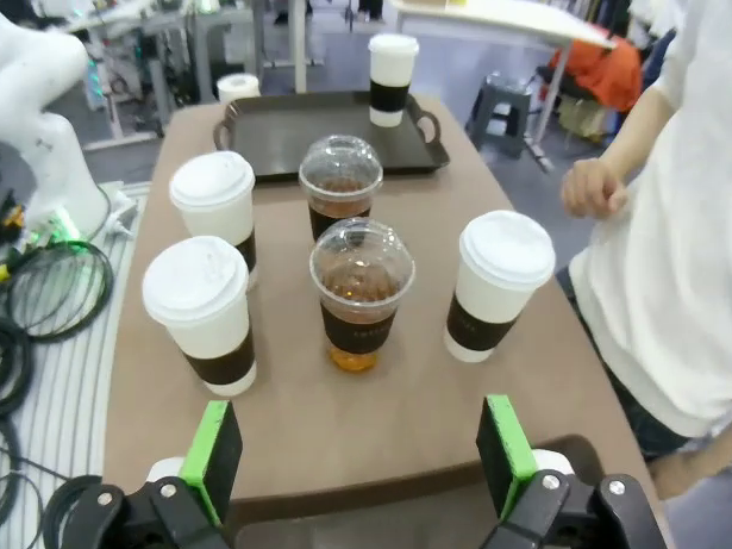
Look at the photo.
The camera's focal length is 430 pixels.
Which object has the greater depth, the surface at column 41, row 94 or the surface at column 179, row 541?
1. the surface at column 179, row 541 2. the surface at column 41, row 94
2. the surface at column 41, row 94
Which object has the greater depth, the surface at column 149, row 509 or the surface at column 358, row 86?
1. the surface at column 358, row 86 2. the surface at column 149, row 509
1. the surface at column 358, row 86
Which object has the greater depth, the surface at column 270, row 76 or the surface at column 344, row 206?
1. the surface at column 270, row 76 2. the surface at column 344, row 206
1. the surface at column 270, row 76
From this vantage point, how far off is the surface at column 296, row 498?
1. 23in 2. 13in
2. 13in
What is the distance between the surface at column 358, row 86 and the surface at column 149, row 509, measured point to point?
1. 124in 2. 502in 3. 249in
1. 124in
